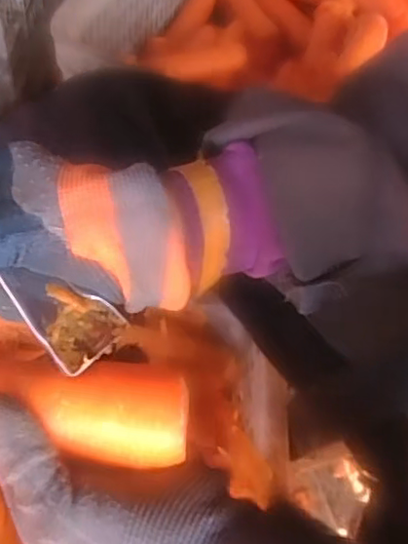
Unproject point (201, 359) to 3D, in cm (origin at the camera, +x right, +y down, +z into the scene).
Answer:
(-0.6, 6.6, 50.9)

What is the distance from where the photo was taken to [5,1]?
59.6 cm

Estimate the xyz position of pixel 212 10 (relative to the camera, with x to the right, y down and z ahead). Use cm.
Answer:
(1.4, -38.9, 84.7)

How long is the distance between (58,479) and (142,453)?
37mm

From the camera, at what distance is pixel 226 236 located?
0.897ft

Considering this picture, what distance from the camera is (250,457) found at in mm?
411

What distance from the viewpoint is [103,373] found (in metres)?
0.279

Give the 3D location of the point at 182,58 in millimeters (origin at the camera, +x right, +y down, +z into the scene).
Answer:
(-26, -262, 706)

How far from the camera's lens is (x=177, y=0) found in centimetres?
80.1

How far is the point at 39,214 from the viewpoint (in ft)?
0.803

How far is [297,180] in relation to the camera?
0.891 feet

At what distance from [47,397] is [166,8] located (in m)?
0.655

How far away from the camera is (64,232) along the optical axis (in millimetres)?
247

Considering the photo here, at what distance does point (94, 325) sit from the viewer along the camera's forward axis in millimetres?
274
